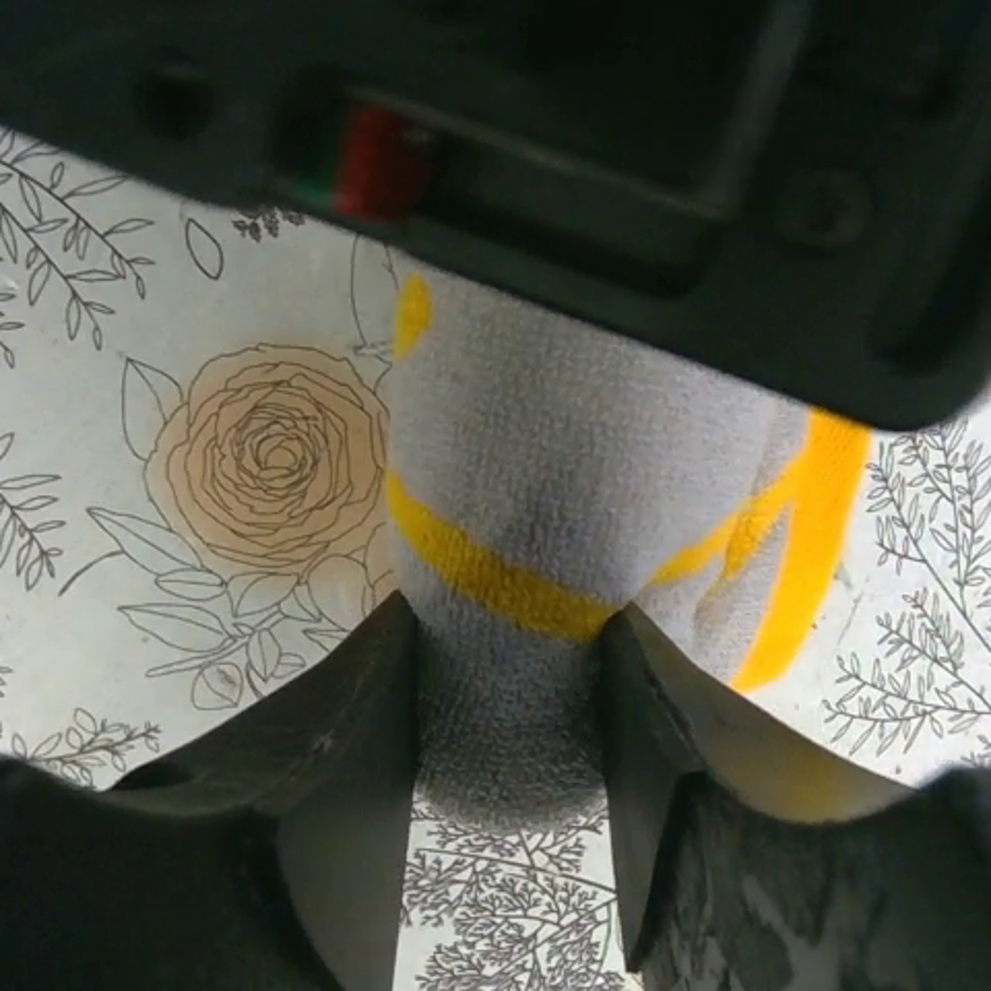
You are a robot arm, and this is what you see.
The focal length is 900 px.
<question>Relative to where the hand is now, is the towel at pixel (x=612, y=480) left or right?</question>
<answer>Right.</answer>
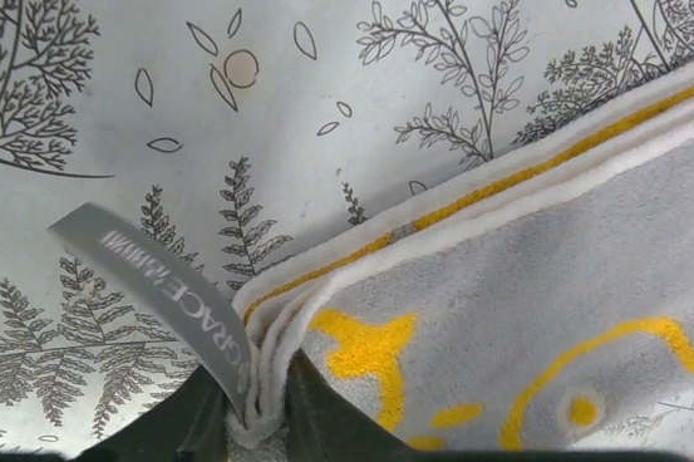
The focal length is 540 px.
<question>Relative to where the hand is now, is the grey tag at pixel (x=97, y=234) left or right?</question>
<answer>Left.</answer>
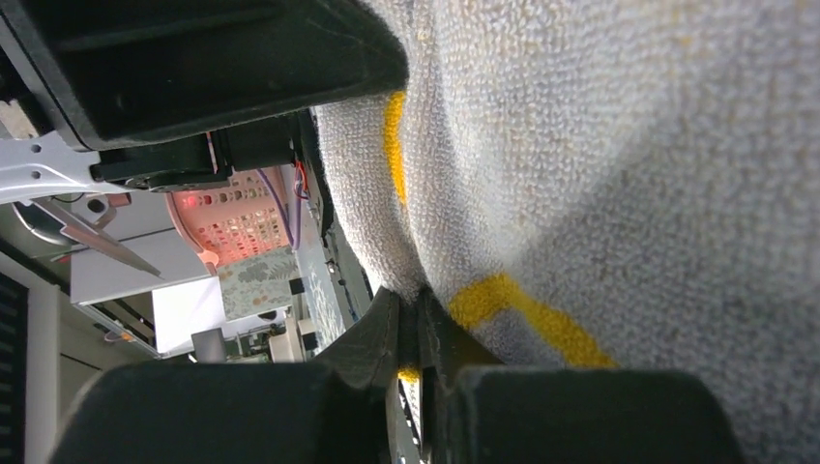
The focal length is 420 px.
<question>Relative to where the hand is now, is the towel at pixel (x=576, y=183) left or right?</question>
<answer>Right.</answer>
